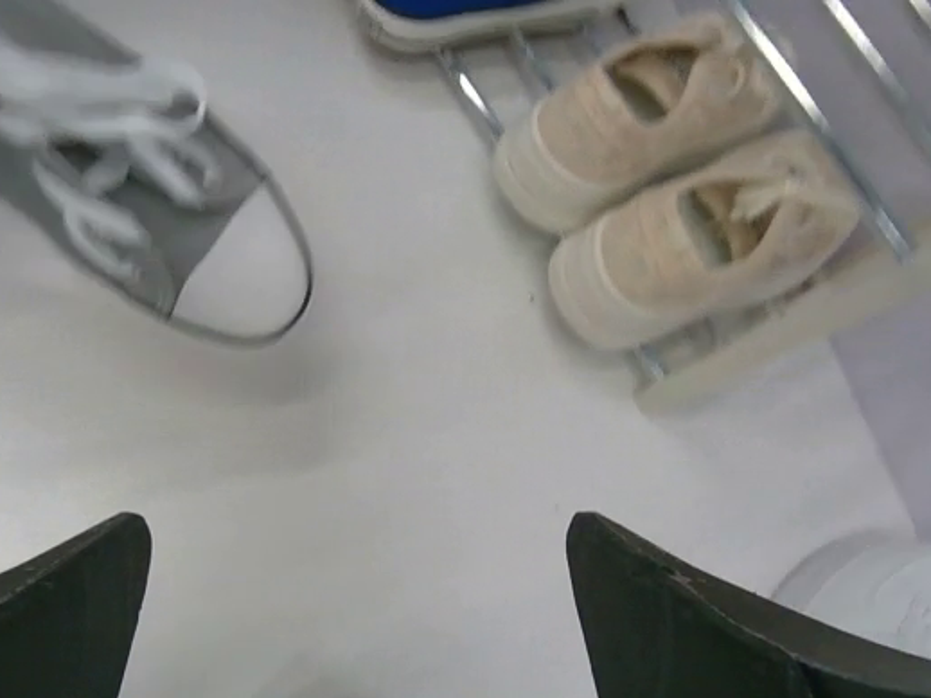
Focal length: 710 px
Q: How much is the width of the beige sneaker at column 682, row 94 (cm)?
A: 7.3
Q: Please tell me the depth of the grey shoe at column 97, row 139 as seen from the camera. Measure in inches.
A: 9.7
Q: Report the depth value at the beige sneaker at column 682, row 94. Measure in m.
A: 0.402
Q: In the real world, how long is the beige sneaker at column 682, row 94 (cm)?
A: 16.8
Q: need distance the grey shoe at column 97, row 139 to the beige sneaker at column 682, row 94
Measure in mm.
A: 329
